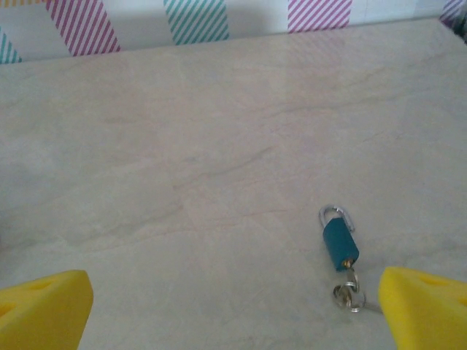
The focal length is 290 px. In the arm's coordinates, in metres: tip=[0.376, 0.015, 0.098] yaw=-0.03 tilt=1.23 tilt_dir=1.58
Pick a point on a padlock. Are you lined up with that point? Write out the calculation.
Padlock: pixel (338, 244)
Where the gripper would land if lowered straight down: below the picture
Offset right in the picture ~ 0.057 m
Offset up in the picture ~ 0.051 m
Picture right, in the arm's axes = (cos(yaw), sin(yaw)) = (cos(-0.03), sin(-0.03)) = (1.000, -0.030)
Picture up, in the arm's axes = (-sin(yaw), cos(yaw)) = (0.030, 1.000)
Move = offset right * picture right + offset up * picture up = 0.057 * (1.000, -0.030) + 0.051 * (0.030, 1.000) = (0.059, 0.049) m
Goal = tip + move = (0.376, 0.015) + (0.059, 0.049) = (0.435, 0.064) m
Distance to move = sqrt(0.059**2 + 0.049**2) = 0.077 m
Lined up (within 0.02 m)? 0.077 >= 0.02, so no
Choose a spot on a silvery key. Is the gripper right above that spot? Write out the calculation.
Silvery key: pixel (349, 293)
Where the gripper would land if lowered straight down: below the picture
Offset right in the picture ~ 0.060 m
Offset up in the picture ~ 0.028 m
Picture right, in the arm's axes = (cos(yaw), sin(yaw)) = (cos(-0.03), sin(-0.03)) = (1.000, -0.030)
Picture up, in the arm's axes = (-sin(yaw), cos(yaw)) = (0.030, 1.000)
Move = offset right * picture right + offset up * picture up = 0.060 * (1.000, -0.030) + 0.028 * (0.030, 1.000) = (0.061, 0.026) m
Goal = tip + move = (0.376, 0.015) + (0.061, 0.026) = (0.437, 0.041) m
Distance to move = sqrt(0.061**2 + 0.026**2) = 0.066 m
Lined up (within 0.02 m)? 0.066 >= 0.02, so no
